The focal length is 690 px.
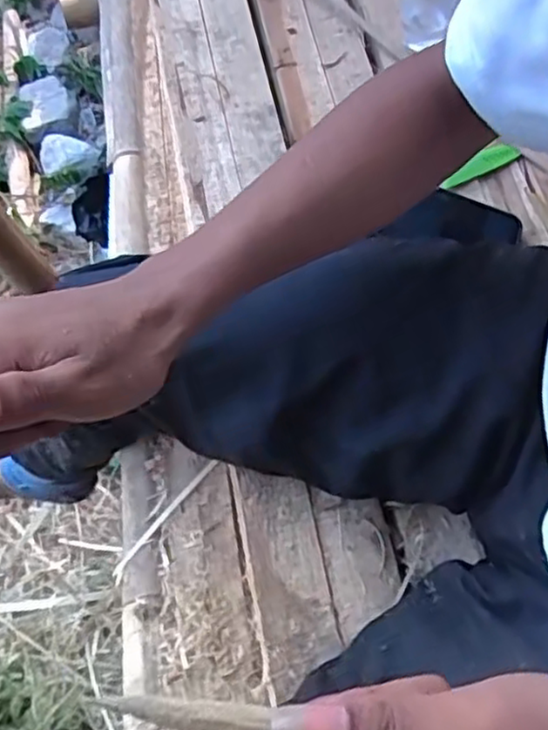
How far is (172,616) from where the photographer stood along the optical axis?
57.3cm

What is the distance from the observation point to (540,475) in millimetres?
409

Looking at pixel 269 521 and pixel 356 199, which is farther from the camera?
pixel 269 521

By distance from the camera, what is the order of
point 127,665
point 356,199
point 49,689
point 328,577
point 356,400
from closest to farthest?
point 356,199, point 356,400, point 328,577, point 127,665, point 49,689

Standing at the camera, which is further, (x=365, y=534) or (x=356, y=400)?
(x=365, y=534)

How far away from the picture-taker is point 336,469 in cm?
46.1

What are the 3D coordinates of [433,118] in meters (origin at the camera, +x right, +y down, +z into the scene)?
(0.089, -0.137, 0.368)

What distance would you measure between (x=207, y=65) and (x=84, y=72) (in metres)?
1.136

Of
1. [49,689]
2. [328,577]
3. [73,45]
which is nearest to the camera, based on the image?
[328,577]

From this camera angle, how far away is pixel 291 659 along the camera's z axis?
0.467 metres

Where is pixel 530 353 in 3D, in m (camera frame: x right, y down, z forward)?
(0.159, -0.008, 0.424)

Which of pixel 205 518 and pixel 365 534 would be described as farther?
pixel 205 518

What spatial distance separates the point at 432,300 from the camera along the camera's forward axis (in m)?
0.438

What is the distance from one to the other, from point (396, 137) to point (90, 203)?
104.2 centimetres

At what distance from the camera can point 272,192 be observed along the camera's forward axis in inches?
13.99

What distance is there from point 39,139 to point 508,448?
1.469 m

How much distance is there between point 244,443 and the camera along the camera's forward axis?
0.471 m

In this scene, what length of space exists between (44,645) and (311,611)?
0.729 m

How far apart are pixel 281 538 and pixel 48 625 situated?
725 mm

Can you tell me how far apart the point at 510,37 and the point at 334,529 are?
0.339m

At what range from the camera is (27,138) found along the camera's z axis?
5.182 ft

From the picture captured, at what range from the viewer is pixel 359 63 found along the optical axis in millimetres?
685

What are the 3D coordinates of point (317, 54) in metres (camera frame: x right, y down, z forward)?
(0.046, -0.327, 0.689)
